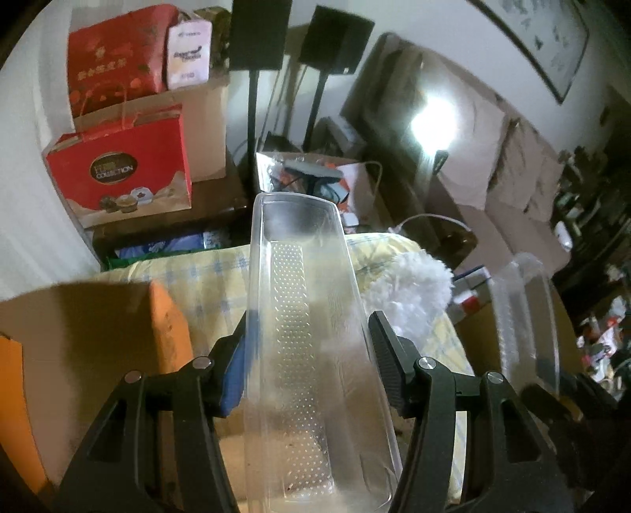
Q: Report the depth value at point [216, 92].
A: approximately 399mm
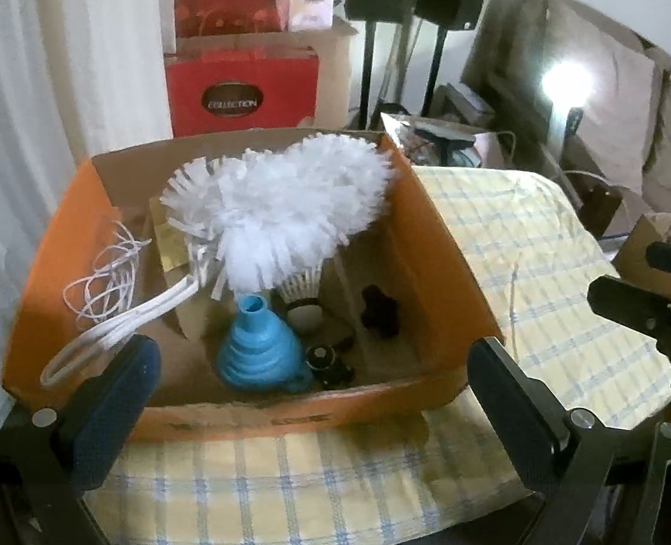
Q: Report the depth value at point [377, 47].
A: approximately 1002mm
